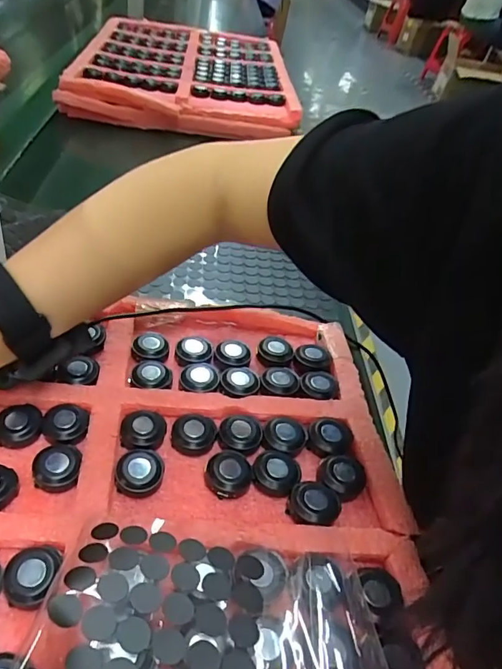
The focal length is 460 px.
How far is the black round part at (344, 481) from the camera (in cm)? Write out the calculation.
Edge pixels: (324, 459), (362, 492)
Actual span ≈ 3.3 cm
Span in the image = √((362 - 324)² + (492 - 459)²) = 50 px
Distance = focal length × actual span / span in the image = 460 × 3.3 / 50 = 30.4 cm
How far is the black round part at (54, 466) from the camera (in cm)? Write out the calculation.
Edge pixels: (32, 468), (80, 468)
Actual span ≈ 3.0 cm
Span in the image = 80 - 32 = 48 px
Distance = focal length × actual span / span in the image = 460 × 3.0 / 48 = 28.8 cm
